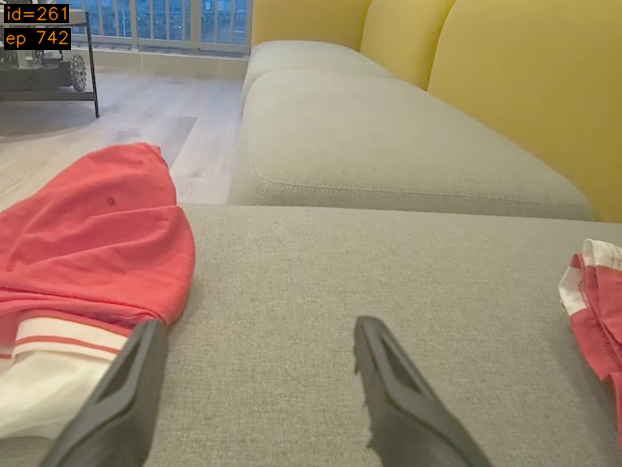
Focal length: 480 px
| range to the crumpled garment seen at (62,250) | 0.306 m. |
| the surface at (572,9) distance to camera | 0.923 m. |
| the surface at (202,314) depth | 0.317 m. |
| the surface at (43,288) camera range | 0.267 m. |
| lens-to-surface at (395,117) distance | 1.046 m. |
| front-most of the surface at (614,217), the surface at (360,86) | The surface at (614,217). |
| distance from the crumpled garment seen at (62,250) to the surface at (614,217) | 0.760 m. |
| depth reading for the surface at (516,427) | 0.263 m. |
